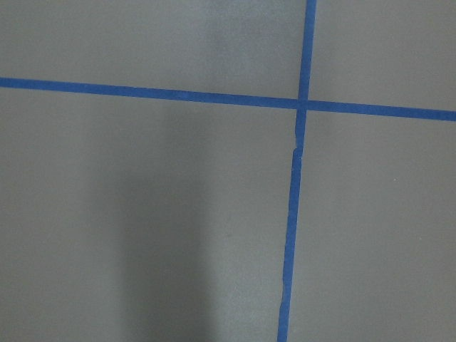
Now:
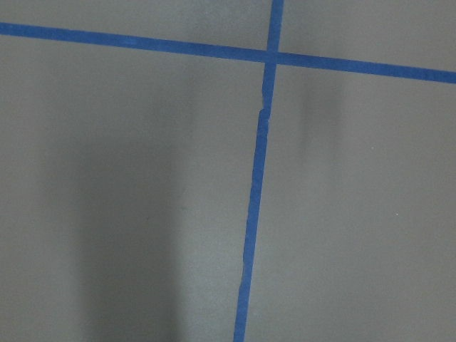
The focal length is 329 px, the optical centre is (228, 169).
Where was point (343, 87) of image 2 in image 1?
[365, 127]
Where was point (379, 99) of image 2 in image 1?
[397, 137]
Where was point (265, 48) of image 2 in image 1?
[297, 97]
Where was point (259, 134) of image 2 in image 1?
[294, 169]
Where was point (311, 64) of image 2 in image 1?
[337, 109]
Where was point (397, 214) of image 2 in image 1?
[419, 238]
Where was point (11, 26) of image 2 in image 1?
[85, 86]
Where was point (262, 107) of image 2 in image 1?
[295, 146]
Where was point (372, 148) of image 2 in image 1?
[393, 180]
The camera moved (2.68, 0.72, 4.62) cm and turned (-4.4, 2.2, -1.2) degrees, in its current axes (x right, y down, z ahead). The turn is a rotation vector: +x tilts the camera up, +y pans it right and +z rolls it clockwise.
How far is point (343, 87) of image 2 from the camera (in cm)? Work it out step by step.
Same point in image 1: (365, 127)
Lens distortion: small
Without the rotation = (365, 127) rotated by (4.4, -2.2, 1.2) degrees = (353, 105)
Shift in y = 105 - 87 = 18 px
Pixels from centre = 105 - 169 = -64 px
Depth = (focal length * move down - pixels from centre * move ahead) / shift = (329 * 0.72 - (-64) * 4.62) / 18 = (236.88 - (-295.68)) / 18 = 532.56 / 18 = 29.6 cm
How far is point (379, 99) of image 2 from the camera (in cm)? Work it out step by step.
Same point in image 1: (397, 137)
Lens distortion: small
Without the rotation = (397, 137) rotated by (4.4, -2.2, 1.2) degrees = (384, 116)
Shift in y = 116 - 99 = 17 px
Pixels from centre = 116 - 169 = -53 px
Depth = (focal length * move down - pixels from centre * move ahead) / shift = (329 * 0.72 - (-53) * 4.62) / 17 = (236.88 - (-244.86)) / 17 = 481.74 / 17 = 28.3 cm
